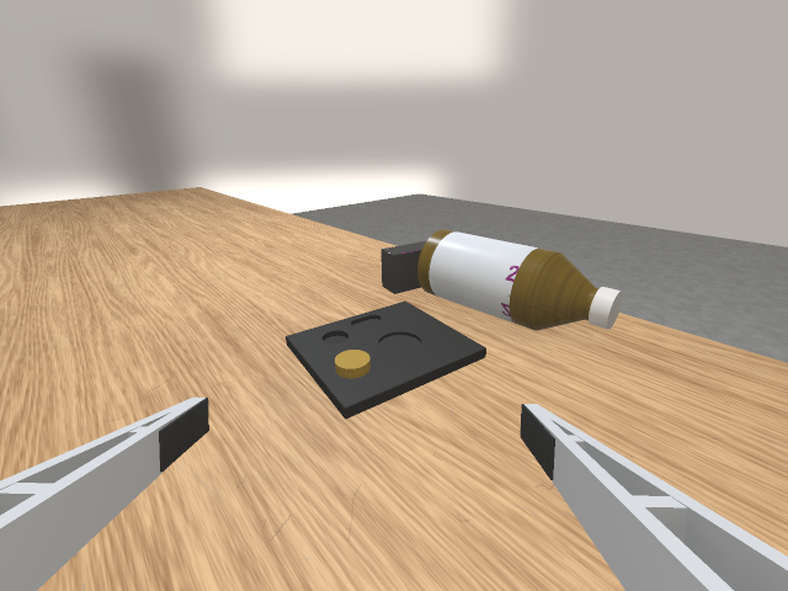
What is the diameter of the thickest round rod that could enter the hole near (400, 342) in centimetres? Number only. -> 3.4
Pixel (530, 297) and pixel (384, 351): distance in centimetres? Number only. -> 11.9
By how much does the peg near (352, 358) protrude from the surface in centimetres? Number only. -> 0.8
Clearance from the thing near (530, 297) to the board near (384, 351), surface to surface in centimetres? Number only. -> 2.5
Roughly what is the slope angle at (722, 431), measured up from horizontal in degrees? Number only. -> 0
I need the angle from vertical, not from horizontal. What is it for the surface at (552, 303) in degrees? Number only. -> 4
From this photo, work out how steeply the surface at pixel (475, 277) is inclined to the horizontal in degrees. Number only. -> 75
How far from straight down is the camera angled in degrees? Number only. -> 67
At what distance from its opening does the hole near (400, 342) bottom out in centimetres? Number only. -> 0.3
